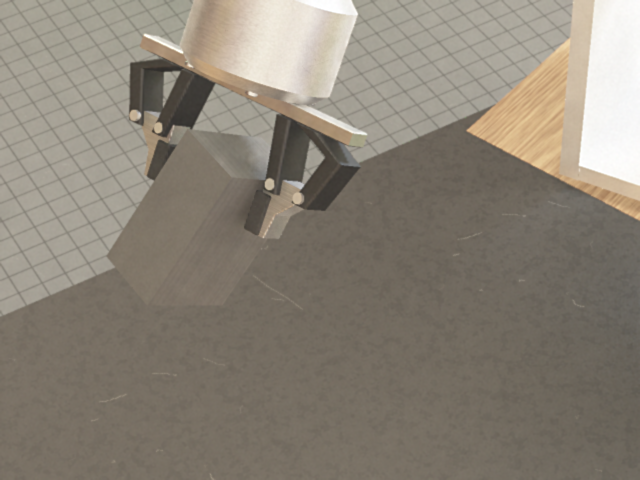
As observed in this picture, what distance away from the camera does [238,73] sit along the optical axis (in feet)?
2.281

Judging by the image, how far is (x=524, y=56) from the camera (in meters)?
2.380

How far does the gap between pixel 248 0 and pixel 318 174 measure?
71mm

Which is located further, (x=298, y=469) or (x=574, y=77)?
(x=574, y=77)

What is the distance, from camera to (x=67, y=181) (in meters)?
2.248

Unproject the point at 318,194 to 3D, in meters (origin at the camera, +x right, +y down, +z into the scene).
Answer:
(-0.001, -0.018, 0.698)

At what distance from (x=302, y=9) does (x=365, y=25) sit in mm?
1757

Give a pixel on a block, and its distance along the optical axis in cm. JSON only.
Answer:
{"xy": [195, 222], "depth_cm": 71.2}

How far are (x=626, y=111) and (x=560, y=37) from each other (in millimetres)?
1163

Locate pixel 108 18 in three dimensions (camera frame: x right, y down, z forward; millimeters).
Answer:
(-288, -301, 2466)

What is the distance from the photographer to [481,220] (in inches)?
47.69

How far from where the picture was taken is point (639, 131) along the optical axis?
4.084 feet

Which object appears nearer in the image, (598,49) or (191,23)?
(191,23)

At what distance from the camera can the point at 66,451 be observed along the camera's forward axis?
3.576 feet

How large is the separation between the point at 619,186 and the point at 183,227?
0.565 metres

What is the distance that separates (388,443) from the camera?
108.5cm

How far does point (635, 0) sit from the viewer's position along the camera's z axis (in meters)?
1.210

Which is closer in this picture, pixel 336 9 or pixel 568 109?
pixel 336 9
